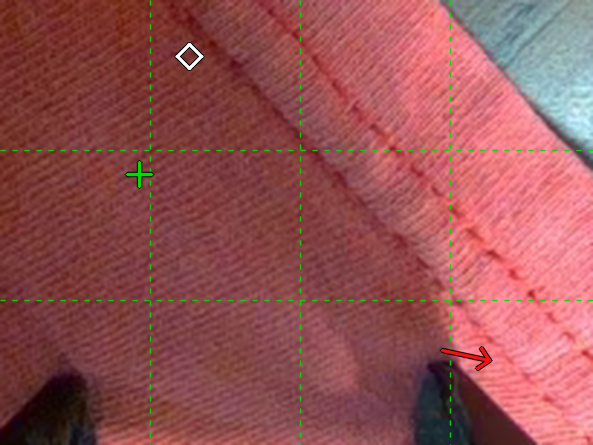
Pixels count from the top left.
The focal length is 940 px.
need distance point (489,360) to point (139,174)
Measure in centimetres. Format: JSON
{"answer_cm": 4.0}

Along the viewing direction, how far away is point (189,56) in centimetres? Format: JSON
{"answer_cm": 8.4}

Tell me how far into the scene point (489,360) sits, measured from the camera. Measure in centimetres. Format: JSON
{"answer_cm": 9.8}

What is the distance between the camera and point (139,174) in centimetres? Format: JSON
{"answer_cm": 8.7}

